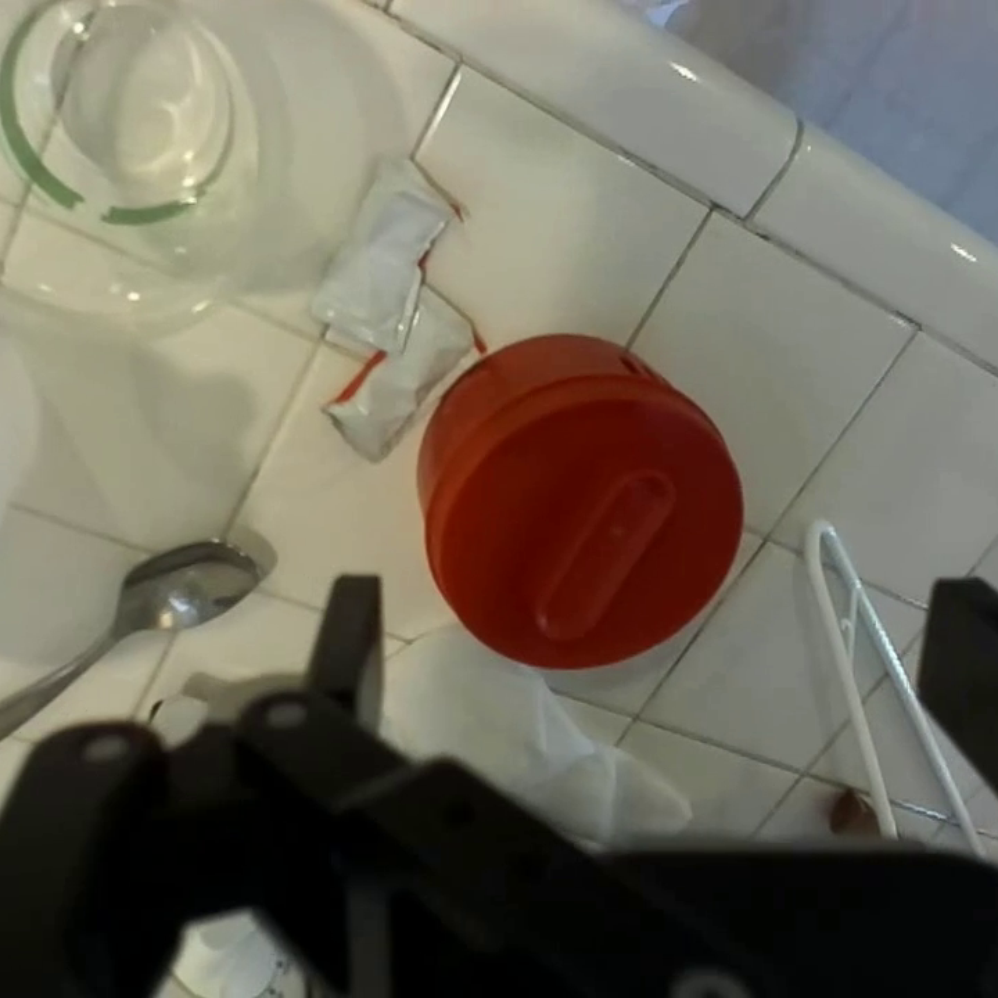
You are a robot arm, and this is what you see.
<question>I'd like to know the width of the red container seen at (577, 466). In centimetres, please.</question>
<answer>Roughly 11cm</answer>
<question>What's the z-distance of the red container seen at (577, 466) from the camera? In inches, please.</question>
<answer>Roughly 14in</answer>
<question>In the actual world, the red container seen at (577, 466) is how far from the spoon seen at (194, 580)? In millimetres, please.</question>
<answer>Roughly 158mm</answer>
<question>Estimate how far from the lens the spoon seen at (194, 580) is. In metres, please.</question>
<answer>Roughly 0.40m</answer>
